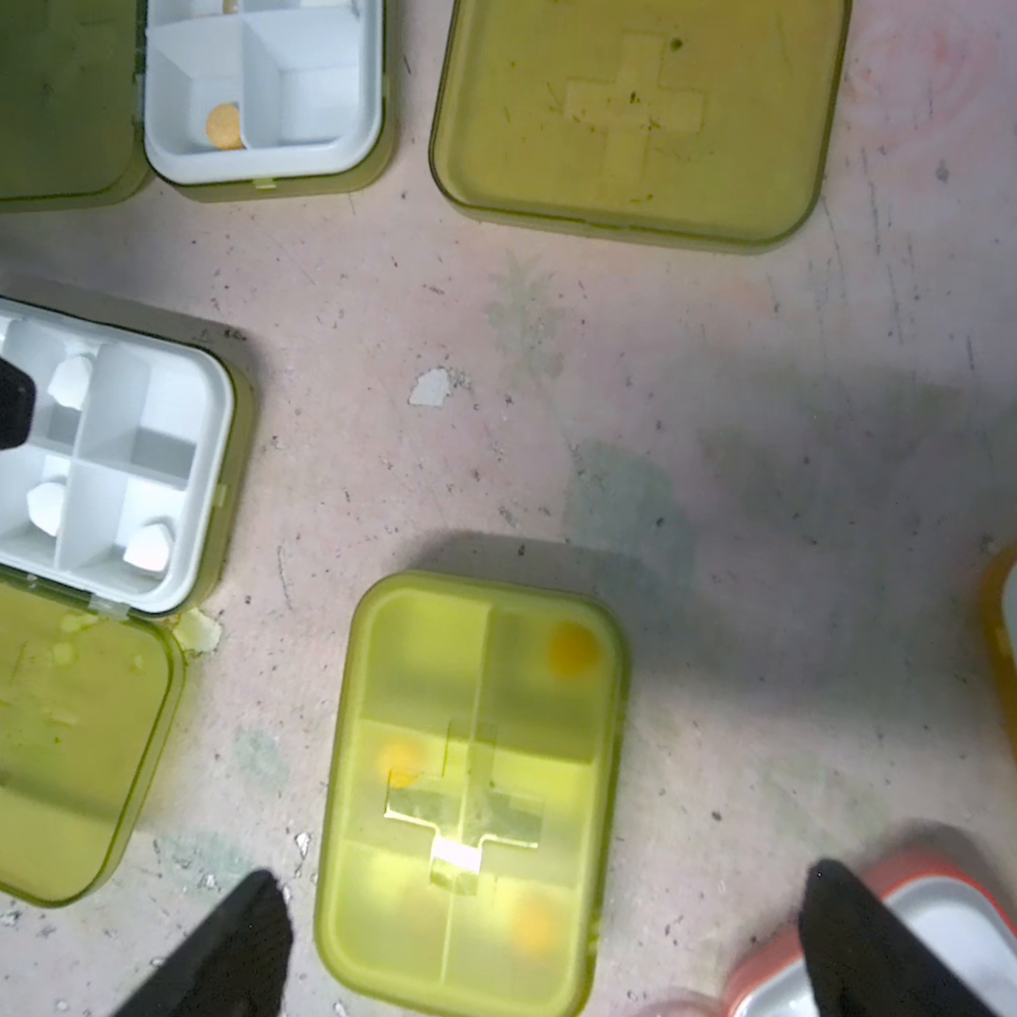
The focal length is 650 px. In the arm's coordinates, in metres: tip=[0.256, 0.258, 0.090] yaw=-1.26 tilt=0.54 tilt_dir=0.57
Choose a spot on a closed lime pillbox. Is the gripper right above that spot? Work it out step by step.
Closed lime pillbox: at (475, 805)
Where the gripper would land: (565, 766)
Offset right in the picture ≈ -0.022 m
Offset up in the picture ≈ -0.010 m
Picture right, in the arm's axes = (cos(yaw), sin(yaw)) = (cos(-1.26), sin(-1.26)) = (0.306, -0.952)
Picture up, in the arm's axes = (-sin(yaw), cos(yaw)) = (0.952, 0.306)
Move = offset right · picture right + offset up · picture up = -0.022 · (0.306, -0.952) + (-0.010) · (0.952, 0.306) = (-0.016, 0.018) m
Goal = tip + move = (0.256, 0.258) + (-0.016, 0.018) = (0.240, 0.276) m
Distance to move = √((-0.016)² + 0.018²) = 0.024 m
Lined up (within 0.02 m)? 0.024 ≥ 0.02, so no
